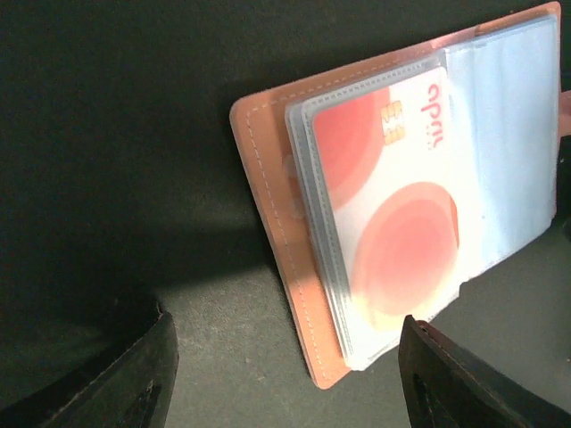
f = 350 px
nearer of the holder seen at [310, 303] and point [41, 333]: Point [41, 333].
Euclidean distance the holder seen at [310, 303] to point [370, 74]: 7.2 cm.
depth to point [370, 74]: 10.2 cm.
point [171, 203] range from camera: 8.9 cm.
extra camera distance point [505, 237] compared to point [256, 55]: 6.5 cm.
